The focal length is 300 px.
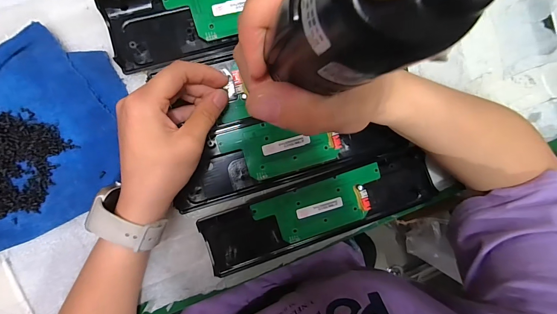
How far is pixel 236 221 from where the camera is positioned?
1.012 ft

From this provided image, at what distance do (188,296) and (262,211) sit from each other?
11.8 cm

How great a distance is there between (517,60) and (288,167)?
0.945 feet

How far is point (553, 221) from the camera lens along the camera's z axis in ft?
0.778

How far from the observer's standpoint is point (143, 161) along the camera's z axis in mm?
216

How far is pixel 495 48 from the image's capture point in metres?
0.343

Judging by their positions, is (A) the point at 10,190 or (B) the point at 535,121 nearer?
(A) the point at 10,190

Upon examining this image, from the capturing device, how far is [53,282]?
11.14 inches

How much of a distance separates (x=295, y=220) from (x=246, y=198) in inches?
2.17

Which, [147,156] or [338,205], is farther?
[338,205]

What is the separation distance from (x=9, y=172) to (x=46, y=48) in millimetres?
117

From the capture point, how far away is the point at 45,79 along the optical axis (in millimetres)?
268

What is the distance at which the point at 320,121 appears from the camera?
0.126 metres

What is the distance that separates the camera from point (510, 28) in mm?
348

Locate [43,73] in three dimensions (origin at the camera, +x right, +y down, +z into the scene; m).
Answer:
(-0.207, -0.073, 0.266)

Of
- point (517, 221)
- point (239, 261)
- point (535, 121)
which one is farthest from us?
point (535, 121)

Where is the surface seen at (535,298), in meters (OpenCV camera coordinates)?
(0.179, 0.099, 0.212)

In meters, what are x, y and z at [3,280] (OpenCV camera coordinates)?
(-0.257, 0.115, 0.274)

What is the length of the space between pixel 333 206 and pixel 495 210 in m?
0.141

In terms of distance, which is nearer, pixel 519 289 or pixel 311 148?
pixel 519 289

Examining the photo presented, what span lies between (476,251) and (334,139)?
0.527ft

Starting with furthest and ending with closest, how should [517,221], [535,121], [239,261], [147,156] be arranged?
1. [535,121]
2. [239,261]
3. [517,221]
4. [147,156]

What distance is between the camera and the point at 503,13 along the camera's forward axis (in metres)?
0.343
